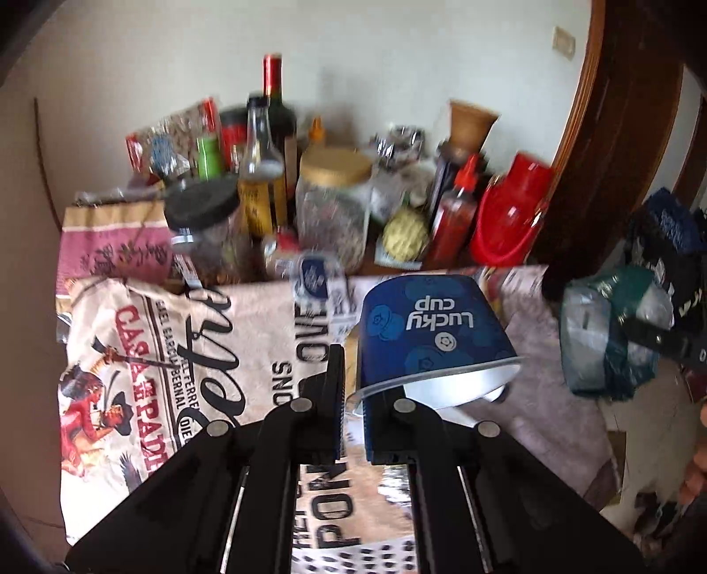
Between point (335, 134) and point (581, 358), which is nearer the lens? point (581, 358)
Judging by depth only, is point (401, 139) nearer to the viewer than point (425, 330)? No
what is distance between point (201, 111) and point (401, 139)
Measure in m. 0.432
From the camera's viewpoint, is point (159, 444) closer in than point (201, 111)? Yes
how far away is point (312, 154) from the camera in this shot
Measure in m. 0.310
